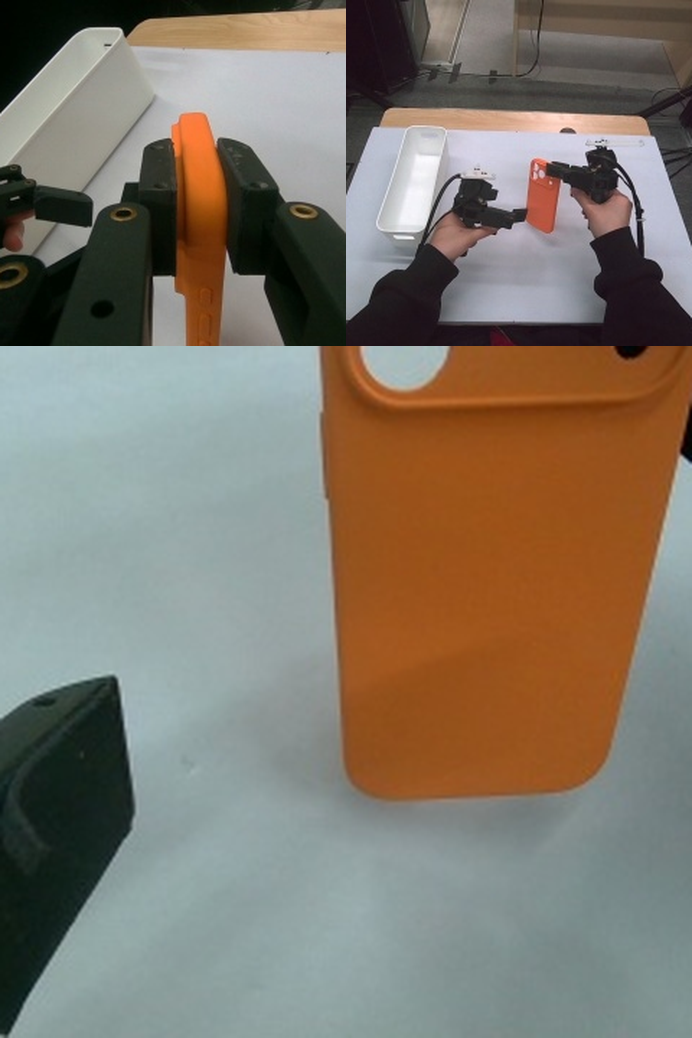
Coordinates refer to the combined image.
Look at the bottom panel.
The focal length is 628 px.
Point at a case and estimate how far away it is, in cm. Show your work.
Pixel: (494, 575)
Endpoints: (333, 573), (650, 573)
Span in pixels = 650 - 333 = 317 px
True span ≈ 7.4 cm
Depth = focal length · true span / span in pixels = 628 · 7.4 / 317 = 14.7 cm
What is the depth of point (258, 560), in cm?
24.2
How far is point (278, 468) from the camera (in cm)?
27.4
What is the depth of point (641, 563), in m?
0.144
